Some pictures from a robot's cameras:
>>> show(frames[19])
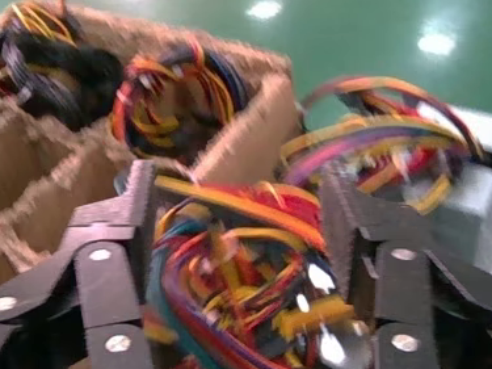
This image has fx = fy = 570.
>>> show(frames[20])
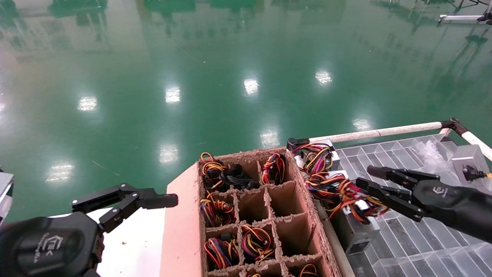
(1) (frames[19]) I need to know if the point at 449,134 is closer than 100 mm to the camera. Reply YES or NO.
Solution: NO.
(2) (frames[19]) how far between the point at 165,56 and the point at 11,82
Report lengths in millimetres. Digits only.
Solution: 155
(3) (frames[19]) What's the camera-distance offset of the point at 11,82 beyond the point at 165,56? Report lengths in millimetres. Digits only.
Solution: 76
